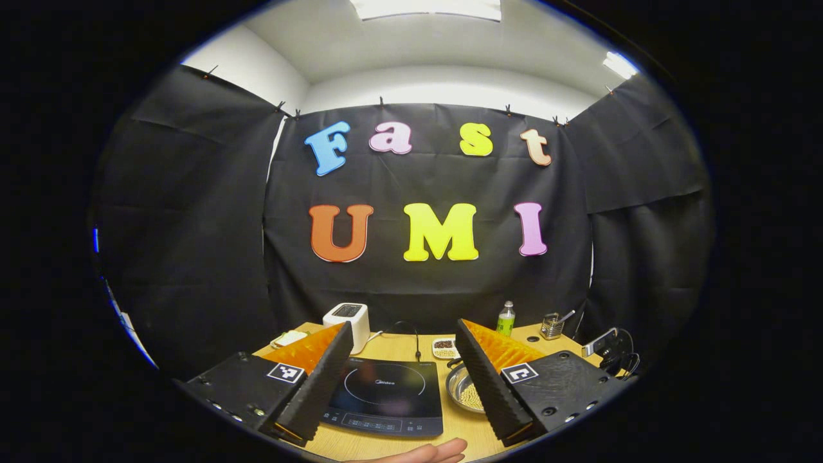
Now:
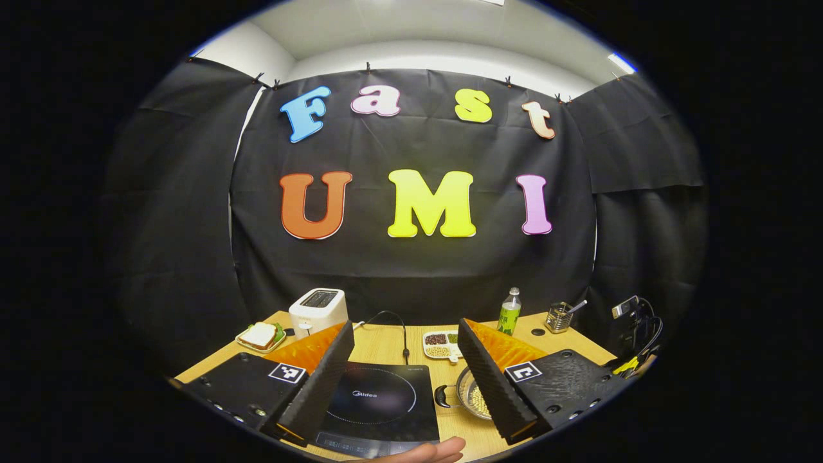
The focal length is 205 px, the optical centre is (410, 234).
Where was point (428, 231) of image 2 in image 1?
[438, 256]
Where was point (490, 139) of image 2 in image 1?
[491, 171]
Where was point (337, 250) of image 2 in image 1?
[360, 271]
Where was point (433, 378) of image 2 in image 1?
[439, 372]
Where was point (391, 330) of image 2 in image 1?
[406, 337]
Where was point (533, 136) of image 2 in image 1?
[531, 164]
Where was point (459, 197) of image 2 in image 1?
[464, 227]
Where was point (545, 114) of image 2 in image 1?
[542, 141]
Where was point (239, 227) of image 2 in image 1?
[271, 249]
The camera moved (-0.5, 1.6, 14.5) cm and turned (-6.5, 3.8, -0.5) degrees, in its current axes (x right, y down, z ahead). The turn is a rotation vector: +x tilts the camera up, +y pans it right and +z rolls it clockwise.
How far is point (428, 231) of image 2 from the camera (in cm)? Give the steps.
In image 1: (438, 256)
Lens distortion: small
Corrected for the turn = (438, 256) rotated by (6.5, -3.8, 0.5) degrees = (424, 233)
Shift in x = 424 - 428 = -4 px, too small to triangulate
Estimated depth ≈ 78.1 cm
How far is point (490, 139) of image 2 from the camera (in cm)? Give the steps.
In image 1: (491, 171)
Lens distortion: too large to triangulate
Estimated depth ≈ 78.8 cm
